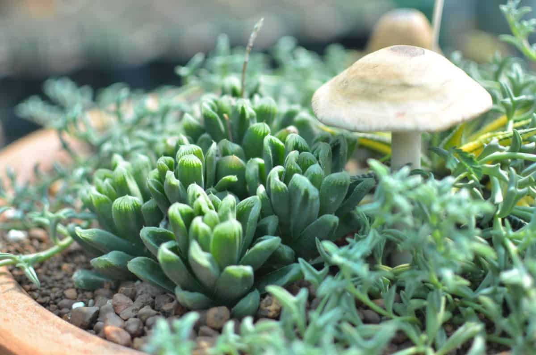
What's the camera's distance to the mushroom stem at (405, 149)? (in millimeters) 269
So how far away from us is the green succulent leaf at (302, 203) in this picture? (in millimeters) 264
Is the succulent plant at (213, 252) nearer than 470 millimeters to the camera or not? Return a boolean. true
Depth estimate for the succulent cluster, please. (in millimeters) 256
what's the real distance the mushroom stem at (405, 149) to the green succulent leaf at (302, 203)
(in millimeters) 36
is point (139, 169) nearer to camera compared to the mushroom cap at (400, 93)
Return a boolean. false
